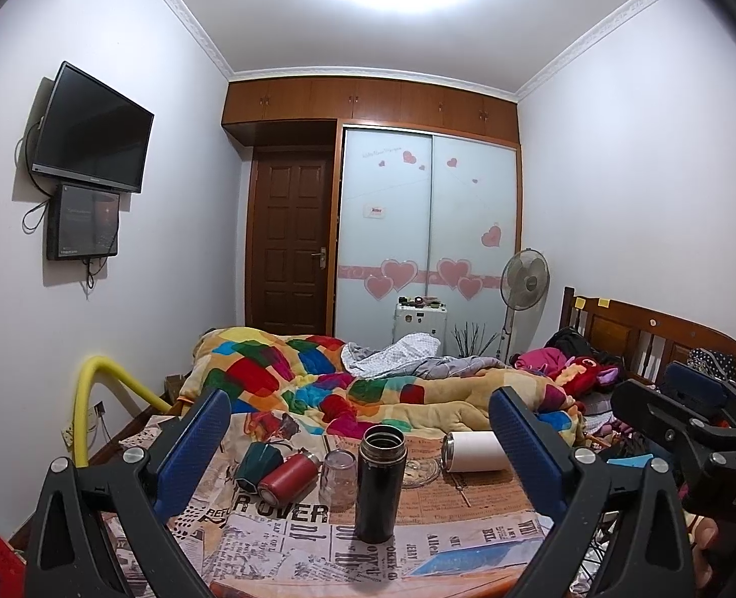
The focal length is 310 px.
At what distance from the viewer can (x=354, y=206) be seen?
2351 mm

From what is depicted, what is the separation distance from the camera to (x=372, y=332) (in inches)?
97.85

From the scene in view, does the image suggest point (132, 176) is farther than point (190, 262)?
No

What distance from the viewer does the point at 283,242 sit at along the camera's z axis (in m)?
2.967

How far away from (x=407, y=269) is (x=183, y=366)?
1.856 m

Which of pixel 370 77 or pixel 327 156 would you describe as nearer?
pixel 370 77

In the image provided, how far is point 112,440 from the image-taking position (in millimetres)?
1022

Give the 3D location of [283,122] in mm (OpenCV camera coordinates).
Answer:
(-689, -1465, 2209)

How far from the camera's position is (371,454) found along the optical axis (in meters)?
0.341

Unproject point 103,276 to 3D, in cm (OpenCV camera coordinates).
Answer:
(-122.7, -11.1, 105.5)

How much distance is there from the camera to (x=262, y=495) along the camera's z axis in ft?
1.410

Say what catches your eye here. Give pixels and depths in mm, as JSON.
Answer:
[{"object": "black flask", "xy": [378, 483], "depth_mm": 346}, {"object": "desk", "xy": [460, 542], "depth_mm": 365}, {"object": "white cup", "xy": [473, 452], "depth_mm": 513}]

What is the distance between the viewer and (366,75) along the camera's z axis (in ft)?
6.877

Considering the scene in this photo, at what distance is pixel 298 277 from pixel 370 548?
9.234 feet

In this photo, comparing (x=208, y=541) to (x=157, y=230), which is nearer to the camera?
(x=208, y=541)

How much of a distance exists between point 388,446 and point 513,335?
7.956 ft

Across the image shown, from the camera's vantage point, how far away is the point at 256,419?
0.755 m

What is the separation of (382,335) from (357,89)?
2.058m
